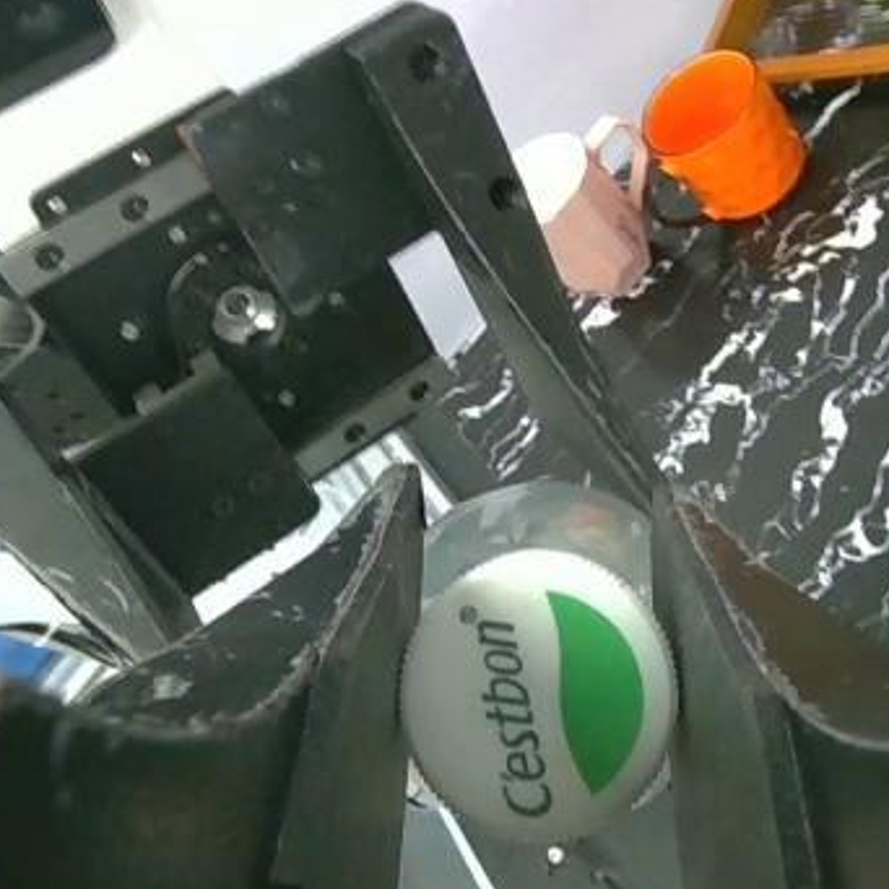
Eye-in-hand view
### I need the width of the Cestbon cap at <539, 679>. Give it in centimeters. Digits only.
3.0

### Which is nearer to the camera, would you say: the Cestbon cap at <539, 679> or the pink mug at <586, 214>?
Cestbon cap

